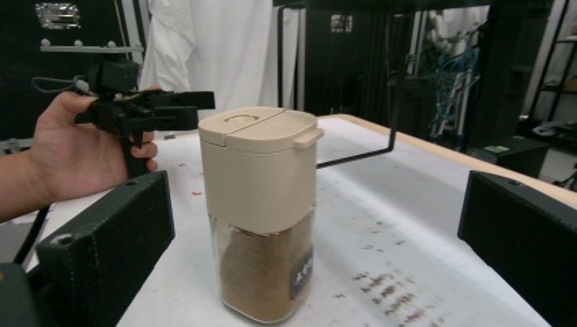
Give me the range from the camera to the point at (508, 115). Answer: 80.1 in.
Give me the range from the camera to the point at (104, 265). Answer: 2.4 in.
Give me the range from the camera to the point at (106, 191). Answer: 14.1 in.
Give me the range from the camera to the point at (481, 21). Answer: 89.8 in.
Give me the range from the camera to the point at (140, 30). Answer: 59.2 in.
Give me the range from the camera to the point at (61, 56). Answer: 55.9 in.
